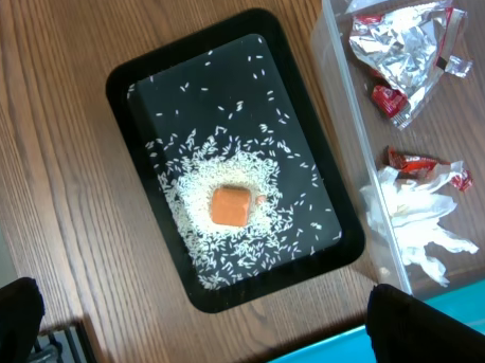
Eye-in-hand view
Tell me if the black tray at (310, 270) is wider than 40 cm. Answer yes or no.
no
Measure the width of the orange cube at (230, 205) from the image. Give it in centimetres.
3.9 cm
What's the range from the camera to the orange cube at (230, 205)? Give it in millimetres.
356 mm
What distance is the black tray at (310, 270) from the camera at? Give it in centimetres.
37.2 cm
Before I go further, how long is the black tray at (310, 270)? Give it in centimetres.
29.2 cm
